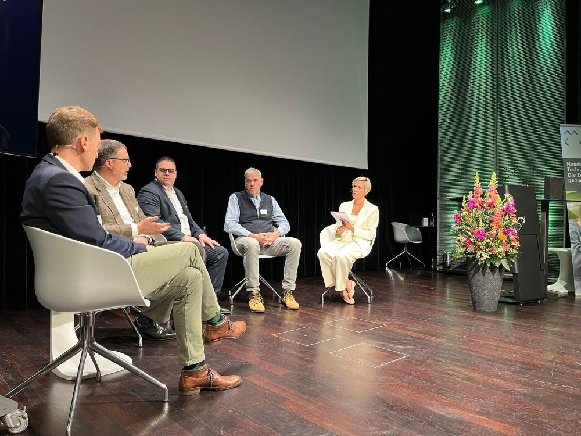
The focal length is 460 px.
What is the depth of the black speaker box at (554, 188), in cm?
500.0
